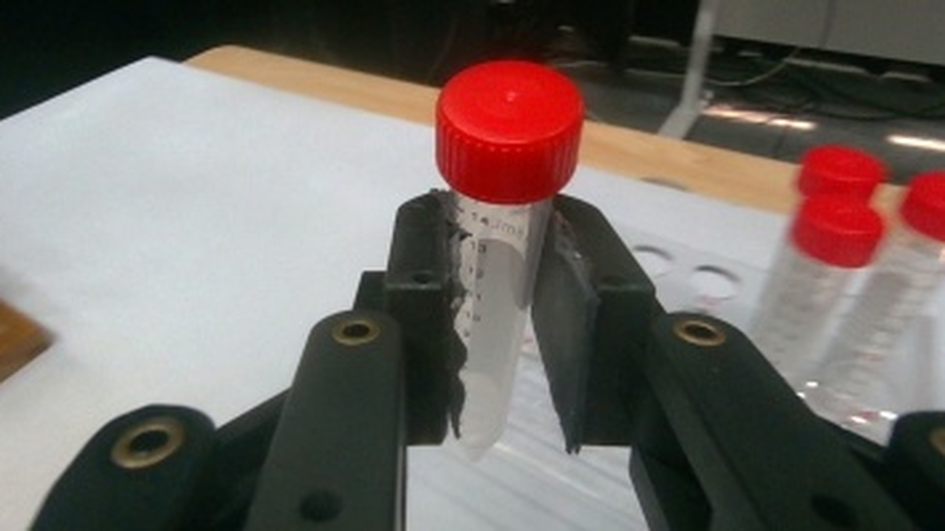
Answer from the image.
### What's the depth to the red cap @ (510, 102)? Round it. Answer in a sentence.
The range from the camera to the red cap @ (510, 102) is 7 cm.

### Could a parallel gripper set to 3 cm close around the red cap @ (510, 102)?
Yep.

